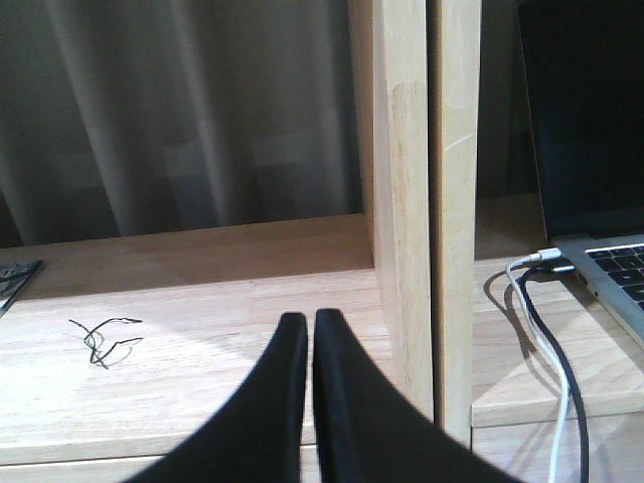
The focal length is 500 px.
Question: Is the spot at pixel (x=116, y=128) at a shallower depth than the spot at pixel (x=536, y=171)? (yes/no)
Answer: no

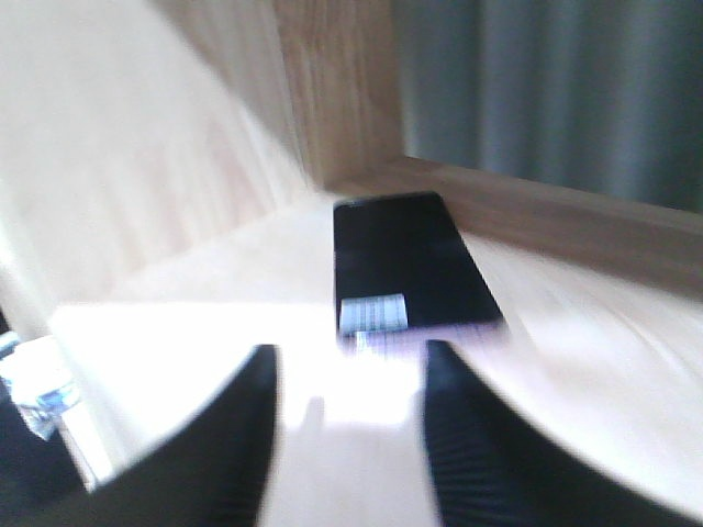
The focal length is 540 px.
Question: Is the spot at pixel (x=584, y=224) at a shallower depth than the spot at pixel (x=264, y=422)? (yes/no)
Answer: no

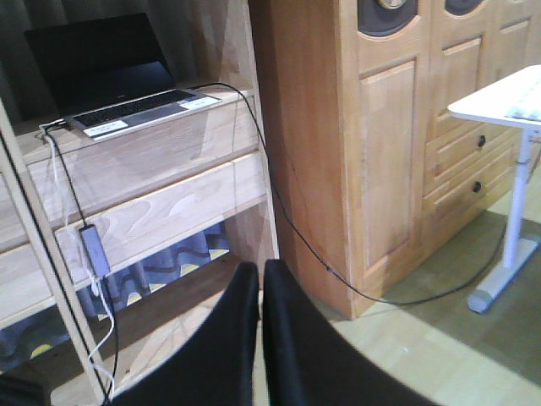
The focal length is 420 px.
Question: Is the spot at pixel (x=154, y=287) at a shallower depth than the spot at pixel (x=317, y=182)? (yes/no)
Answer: no

